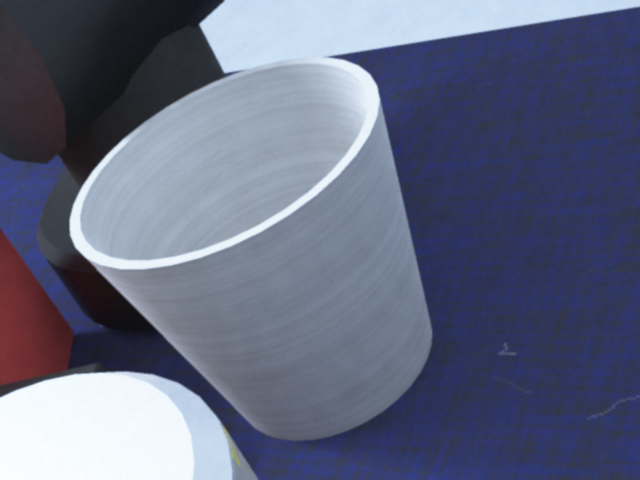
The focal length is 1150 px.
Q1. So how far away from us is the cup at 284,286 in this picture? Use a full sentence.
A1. Looking through the camera, the cup at 284,286 is about 277 mm away.

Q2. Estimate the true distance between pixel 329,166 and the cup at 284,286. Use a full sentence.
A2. Pixel 329,166 and the cup at 284,286 sit about 72 mm from each other.

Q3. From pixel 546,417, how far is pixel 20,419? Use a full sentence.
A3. The distance of pixel 546,417 from pixel 20,419 is about 151 mm.

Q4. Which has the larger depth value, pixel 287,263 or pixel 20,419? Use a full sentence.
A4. For pixel 287,263 versus pixel 20,419, the deeper object is pixel 287,263.

